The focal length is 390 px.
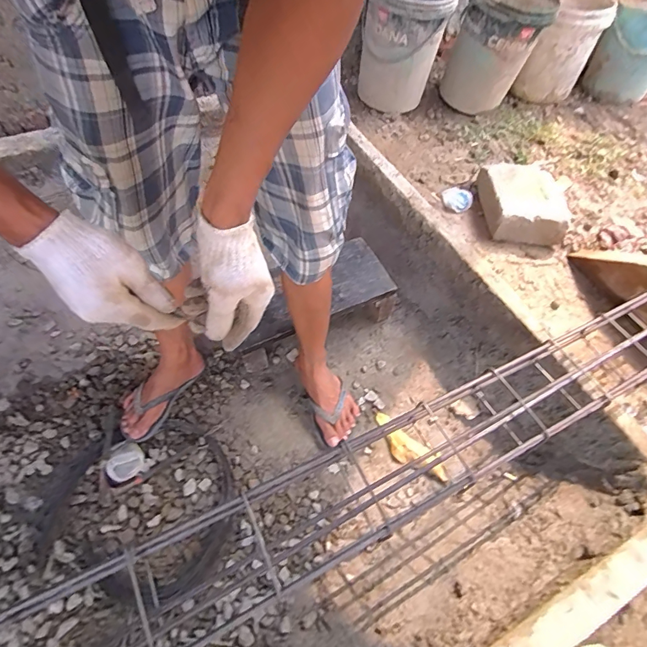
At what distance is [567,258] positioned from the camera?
3.738 ft

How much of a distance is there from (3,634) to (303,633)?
52.4cm

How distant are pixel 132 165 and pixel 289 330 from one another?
1.580 feet

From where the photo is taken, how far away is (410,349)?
1.056 meters

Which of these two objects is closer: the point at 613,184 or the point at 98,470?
the point at 98,470

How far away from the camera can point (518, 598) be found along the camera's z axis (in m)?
0.672

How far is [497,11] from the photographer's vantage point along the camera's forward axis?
1.225 m

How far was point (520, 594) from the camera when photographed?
0.676 m

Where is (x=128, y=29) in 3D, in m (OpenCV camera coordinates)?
(-0.229, -0.345, 0.457)

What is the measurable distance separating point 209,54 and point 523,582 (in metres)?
0.959

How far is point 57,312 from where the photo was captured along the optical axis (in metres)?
1.072

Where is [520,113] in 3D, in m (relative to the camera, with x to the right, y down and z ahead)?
(0.789, -0.842, 1.560)

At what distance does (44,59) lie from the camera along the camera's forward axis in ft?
1.500

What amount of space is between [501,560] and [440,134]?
1.348 metres

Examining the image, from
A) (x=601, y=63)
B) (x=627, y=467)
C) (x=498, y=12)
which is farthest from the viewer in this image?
(x=601, y=63)

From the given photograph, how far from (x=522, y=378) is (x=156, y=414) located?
849 mm

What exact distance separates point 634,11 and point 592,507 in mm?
1656

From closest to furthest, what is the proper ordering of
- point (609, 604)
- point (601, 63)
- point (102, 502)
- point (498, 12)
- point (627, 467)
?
1. point (609, 604)
2. point (627, 467)
3. point (102, 502)
4. point (498, 12)
5. point (601, 63)

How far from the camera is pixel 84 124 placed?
0.504m

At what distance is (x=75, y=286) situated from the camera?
1.226 ft

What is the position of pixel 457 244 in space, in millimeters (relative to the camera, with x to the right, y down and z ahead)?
(338, -200, 986)

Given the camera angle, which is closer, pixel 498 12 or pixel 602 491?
pixel 602 491

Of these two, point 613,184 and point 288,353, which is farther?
point 613,184
